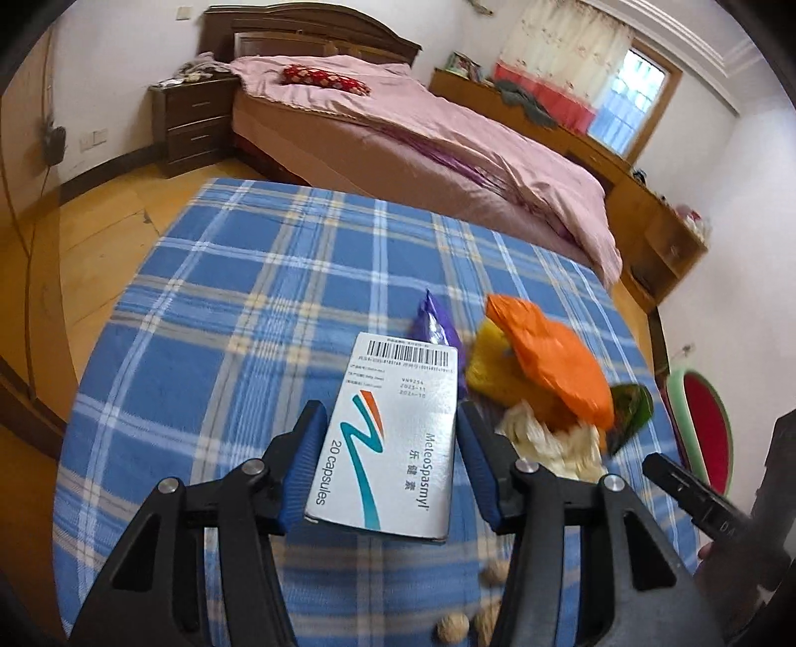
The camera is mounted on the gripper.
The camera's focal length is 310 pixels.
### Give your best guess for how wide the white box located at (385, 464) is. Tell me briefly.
Probably around 4.8 cm.

